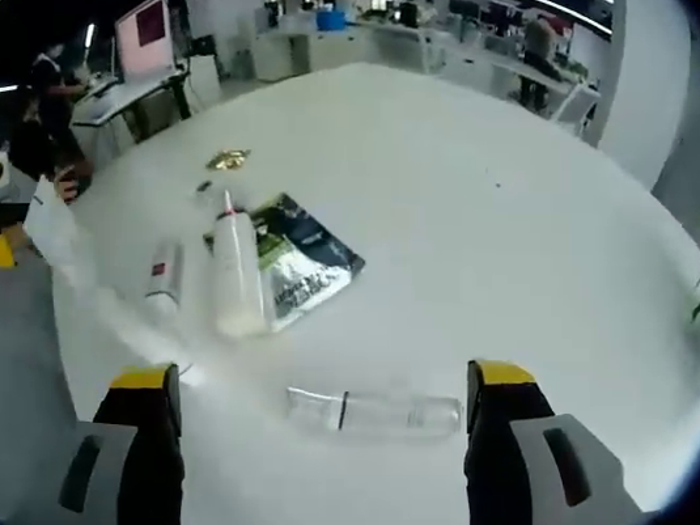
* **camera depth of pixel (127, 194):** 36.4 centimetres
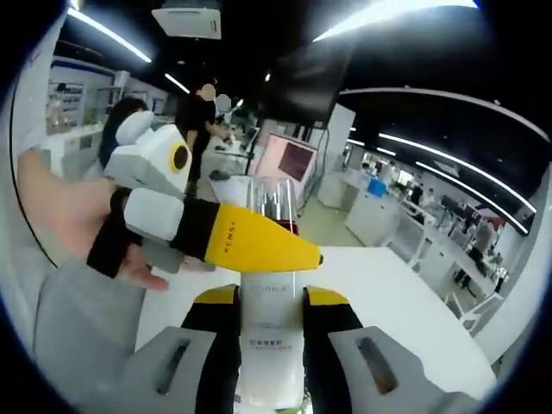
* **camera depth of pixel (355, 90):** 299.3 centimetres
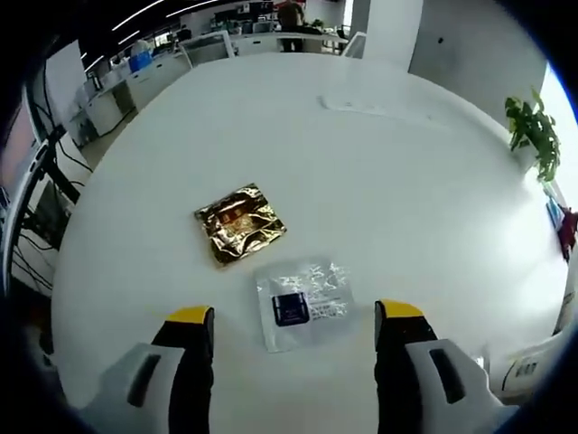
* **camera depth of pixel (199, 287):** 12.9 centimetres
